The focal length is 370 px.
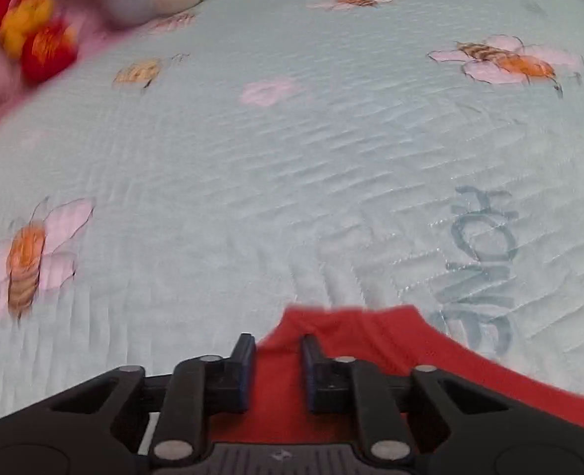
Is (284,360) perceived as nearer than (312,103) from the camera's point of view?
Yes

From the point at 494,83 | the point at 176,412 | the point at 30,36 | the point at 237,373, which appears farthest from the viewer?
the point at 30,36

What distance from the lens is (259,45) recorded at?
1.594 ft

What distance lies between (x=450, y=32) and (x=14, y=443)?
538 mm

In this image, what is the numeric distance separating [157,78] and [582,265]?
56.2 centimetres

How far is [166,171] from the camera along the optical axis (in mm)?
296

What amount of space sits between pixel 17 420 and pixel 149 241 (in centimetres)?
19.6

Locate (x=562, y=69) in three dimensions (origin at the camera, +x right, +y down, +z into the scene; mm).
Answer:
(299, -189, 295)

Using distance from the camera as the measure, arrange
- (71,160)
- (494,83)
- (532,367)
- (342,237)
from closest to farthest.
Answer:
(532,367) < (342,237) < (494,83) < (71,160)

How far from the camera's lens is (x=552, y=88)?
27.1 cm

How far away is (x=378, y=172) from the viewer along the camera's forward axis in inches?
9.19

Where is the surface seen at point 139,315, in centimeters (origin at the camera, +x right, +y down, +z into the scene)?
(-8.8, 4.4, 19.6)

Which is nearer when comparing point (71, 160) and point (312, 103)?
point (312, 103)

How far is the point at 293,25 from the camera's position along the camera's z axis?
0.531 meters

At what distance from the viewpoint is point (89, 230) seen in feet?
0.877

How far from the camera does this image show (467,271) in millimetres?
168

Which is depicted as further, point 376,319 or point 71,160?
point 71,160

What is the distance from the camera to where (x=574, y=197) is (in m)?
0.180

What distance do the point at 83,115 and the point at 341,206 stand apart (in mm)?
470

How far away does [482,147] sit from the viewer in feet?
0.754

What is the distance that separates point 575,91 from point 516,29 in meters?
0.207

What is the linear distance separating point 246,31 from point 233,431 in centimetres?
61.5

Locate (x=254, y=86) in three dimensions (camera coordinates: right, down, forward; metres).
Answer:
(-0.040, -0.164, 0.378)
